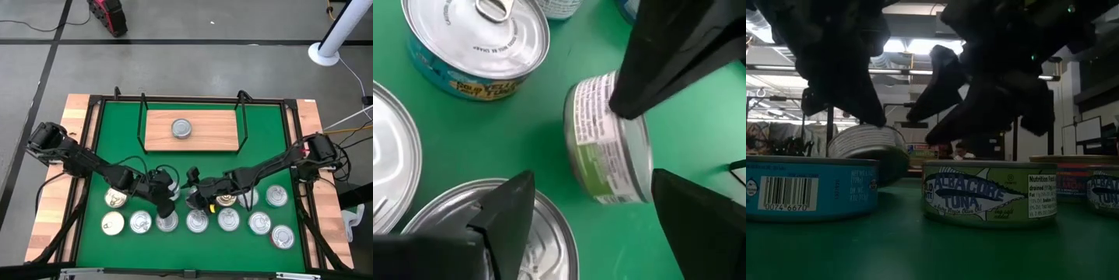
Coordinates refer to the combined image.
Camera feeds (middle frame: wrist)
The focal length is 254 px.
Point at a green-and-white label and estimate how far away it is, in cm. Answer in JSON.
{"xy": [609, 147], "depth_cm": 13.1}
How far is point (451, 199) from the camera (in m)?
0.118
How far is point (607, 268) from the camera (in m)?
0.177
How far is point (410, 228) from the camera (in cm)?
10.8
